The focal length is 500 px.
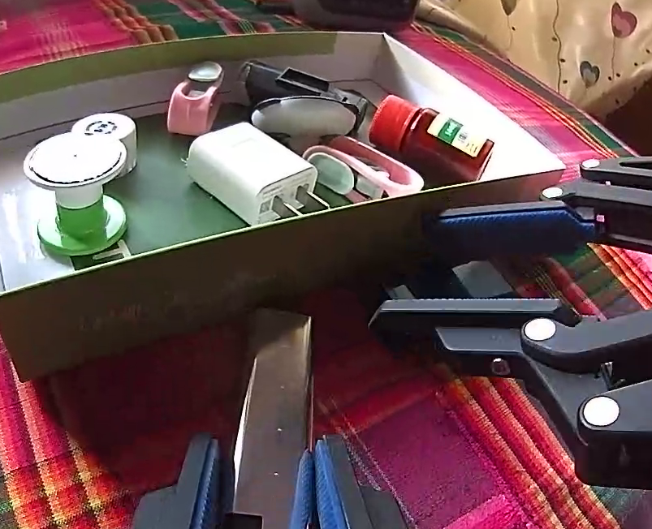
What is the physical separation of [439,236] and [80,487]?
137 mm

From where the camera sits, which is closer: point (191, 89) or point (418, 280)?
point (418, 280)

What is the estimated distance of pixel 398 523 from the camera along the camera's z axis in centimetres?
8.4

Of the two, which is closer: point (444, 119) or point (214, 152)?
point (214, 152)

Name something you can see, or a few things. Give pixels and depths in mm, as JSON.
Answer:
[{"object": "green box", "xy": [183, 291], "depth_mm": 131}, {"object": "flat dark metallic bar", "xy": [276, 413], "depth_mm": 126}]

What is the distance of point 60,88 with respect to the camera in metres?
0.20

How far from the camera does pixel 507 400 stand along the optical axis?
0.16 metres

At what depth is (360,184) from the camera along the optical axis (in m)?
0.21

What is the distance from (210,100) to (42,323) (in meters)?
0.14

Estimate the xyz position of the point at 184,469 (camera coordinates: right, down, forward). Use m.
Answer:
(-0.029, 0.043, 0.096)

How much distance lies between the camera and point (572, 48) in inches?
22.05

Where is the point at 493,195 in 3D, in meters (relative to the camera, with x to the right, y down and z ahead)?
(0.068, -0.029, 0.194)

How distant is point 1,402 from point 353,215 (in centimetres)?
11.8

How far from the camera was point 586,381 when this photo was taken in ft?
0.31

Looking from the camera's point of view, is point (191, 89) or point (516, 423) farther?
point (191, 89)

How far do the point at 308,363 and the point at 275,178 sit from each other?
7.1 cm

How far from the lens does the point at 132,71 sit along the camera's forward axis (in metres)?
0.22

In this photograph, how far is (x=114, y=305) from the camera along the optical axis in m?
0.12
